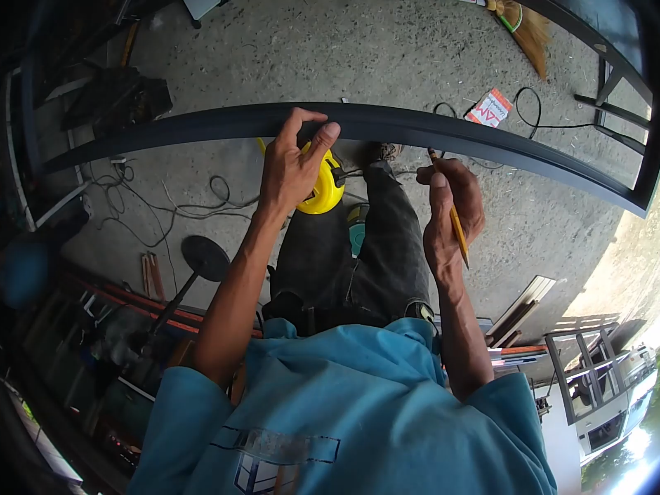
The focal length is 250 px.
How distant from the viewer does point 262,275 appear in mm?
297

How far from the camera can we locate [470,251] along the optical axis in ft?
4.021

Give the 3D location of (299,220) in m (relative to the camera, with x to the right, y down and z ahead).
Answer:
(-0.070, -0.061, 0.574)

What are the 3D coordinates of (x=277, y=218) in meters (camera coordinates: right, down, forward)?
(-0.059, -0.032, 0.277)

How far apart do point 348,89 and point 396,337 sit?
37.34 inches

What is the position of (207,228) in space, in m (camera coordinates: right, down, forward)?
(-0.731, -0.110, 1.383)

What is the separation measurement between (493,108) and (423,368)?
3.555ft

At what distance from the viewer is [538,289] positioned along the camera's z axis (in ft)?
4.278

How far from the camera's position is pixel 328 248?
0.520 meters

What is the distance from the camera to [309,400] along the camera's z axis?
7.98 inches

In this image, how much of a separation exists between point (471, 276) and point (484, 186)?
1.952 feet

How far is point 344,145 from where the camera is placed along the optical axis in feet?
3.590

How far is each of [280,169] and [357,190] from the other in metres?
0.943

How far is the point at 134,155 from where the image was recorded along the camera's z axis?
1.131 m

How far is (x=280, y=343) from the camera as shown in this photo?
1.091ft

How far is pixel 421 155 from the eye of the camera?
1.011 m

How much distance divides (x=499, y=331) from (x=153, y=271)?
2.865 metres
